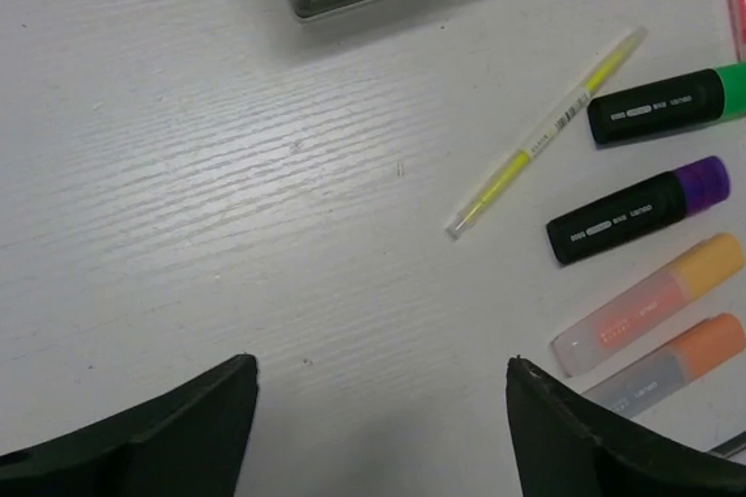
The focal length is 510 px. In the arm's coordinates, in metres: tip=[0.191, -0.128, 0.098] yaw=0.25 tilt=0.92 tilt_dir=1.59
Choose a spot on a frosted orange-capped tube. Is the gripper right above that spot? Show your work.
Frosted orange-capped tube: at (702, 267)
Going straight down, the gripper lands at: (331, 348)
Gap right in the image: about 0.193 m
Gap up in the image: about 0.040 m
Image right, in the arm's axes = (cos(yaw), sin(yaw)) = (cos(0.25), sin(0.25)) = (0.969, 0.247)
Image up, in the arm's axes = (-sin(yaw), cos(yaw)) = (-0.247, 0.969)
Move = gap right * image right + gap up * image up = 0.193 * (0.969, 0.247) + 0.040 * (-0.247, 0.969) = (0.177, 0.086) m
Goal = tip + move = (0.191, -0.128) + (0.177, 0.086) = (0.368, -0.042) m
Distance to move = sqrt(0.177^2 + 0.086^2) = 0.197 m
Lined up (within 0.02 m)? 0.197 >= 0.02, so no
